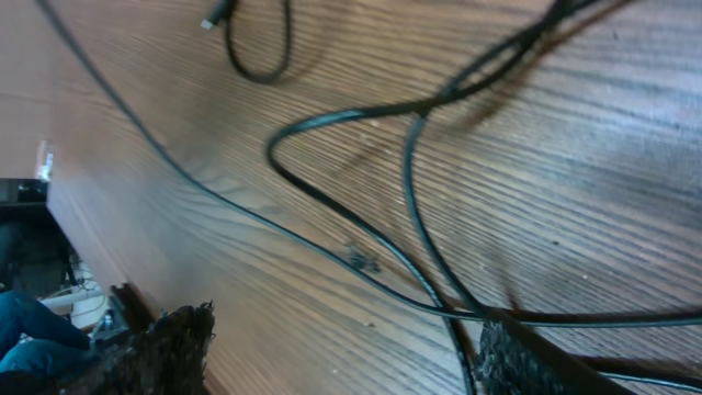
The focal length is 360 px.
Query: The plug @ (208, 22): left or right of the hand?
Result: left
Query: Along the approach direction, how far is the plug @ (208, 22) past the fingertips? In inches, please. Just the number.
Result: 10.6
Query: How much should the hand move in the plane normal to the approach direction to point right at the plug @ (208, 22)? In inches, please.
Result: 4.8 left and 3.2 up
